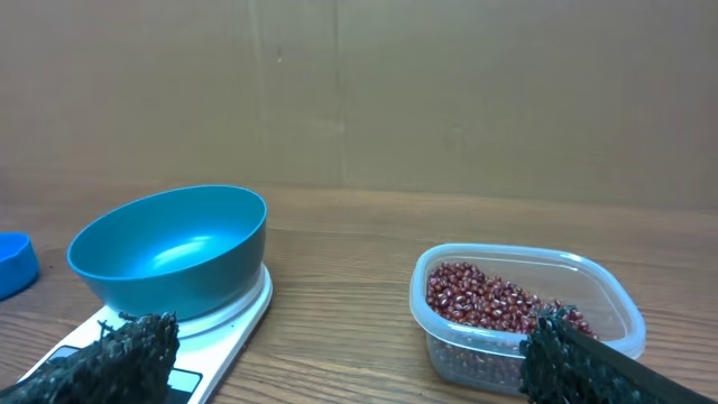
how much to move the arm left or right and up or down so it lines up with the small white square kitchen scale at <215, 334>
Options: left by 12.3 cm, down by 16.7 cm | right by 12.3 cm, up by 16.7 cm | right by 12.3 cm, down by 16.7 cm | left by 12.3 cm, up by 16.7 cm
left by 12.3 cm, down by 16.7 cm
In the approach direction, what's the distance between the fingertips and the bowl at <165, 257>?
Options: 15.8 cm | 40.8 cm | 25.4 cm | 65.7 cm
25.4 cm
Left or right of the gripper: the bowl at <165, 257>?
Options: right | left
left
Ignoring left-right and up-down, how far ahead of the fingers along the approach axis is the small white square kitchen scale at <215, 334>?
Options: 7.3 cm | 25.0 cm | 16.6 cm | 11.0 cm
16.6 cm
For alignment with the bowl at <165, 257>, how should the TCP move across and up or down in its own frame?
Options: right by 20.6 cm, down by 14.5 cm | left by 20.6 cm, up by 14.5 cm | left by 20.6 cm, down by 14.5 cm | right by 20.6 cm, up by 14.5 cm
left by 20.6 cm, down by 14.5 cm
